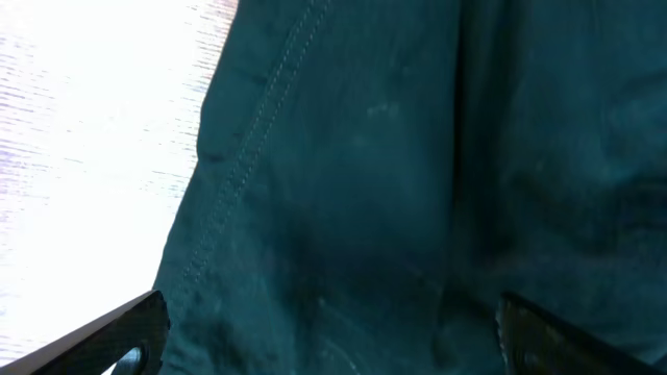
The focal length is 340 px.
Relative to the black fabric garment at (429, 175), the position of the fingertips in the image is lower.
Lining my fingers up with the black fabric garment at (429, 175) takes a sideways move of 52 mm right.
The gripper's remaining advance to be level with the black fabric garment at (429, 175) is 97 mm.
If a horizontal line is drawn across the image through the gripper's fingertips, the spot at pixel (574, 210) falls above it.
